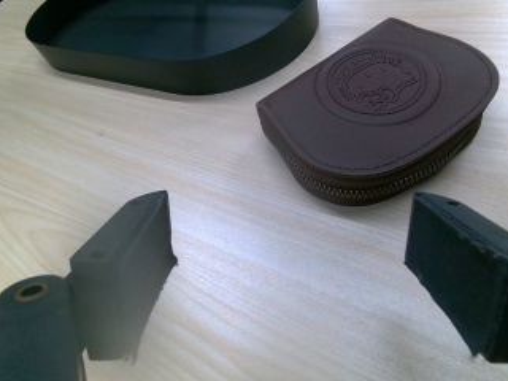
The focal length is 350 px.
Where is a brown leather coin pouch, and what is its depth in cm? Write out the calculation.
Location: (369, 123)
Endpoints: (293, 172), (478, 52)
Size in pixels = √((478 - 293)² + (172 - 52)²) = 221 px
Physical size ≈ 10.8 cm
Depth = focal length · physical size / size in pixels = 350 · 10.8 / 221 = 17.1 cm
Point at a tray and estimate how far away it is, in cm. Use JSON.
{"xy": [183, 46], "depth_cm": 29.1}
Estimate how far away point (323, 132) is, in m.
0.163
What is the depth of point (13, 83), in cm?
33.2
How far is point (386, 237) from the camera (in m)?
0.154
